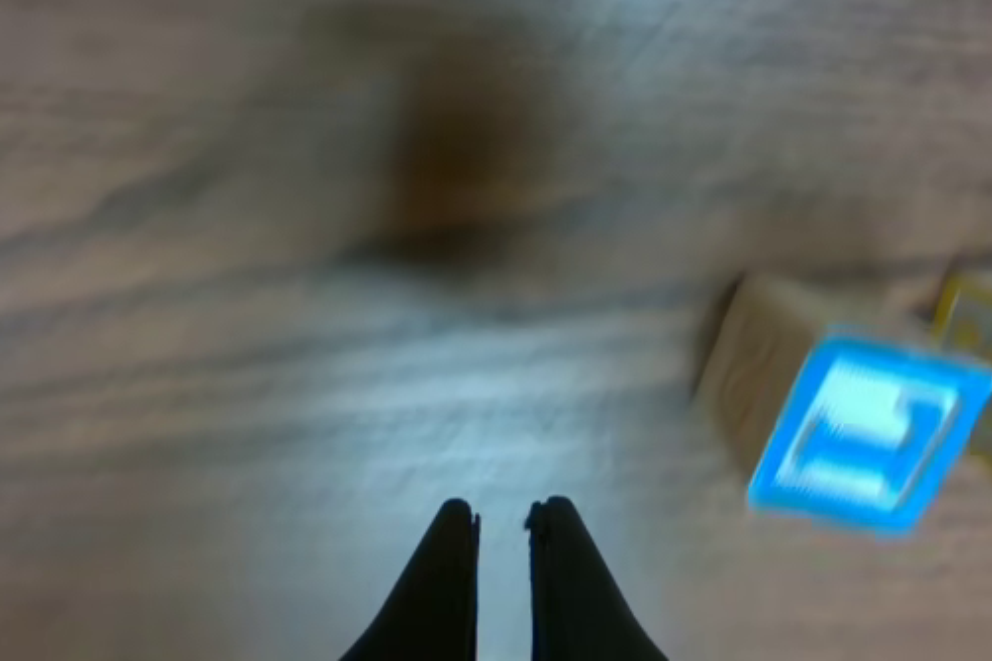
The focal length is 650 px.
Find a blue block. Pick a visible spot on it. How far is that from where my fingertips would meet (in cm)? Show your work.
Where the fingertips would meet: pixel (491, 533), depth ≈ 9.5 cm
Blue block: pixel (884, 404), depth ≈ 9.6 cm
Ahead = object depth − fingertip depth = 9.6 − 9.5 = 0.1 cm
Right of the fingertips ≈ 5.9 cm
Down from the fingertips ≈ -1.9 cm
Total distance = √(ahead² + right² + down²) = √(0.1² + 5.9² + (-1.9)²) = 6.2 cm
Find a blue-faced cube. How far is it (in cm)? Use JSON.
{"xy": [840, 400], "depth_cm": 9.6}
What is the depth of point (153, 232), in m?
0.116
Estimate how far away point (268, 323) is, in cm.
12.3
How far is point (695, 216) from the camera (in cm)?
11.6
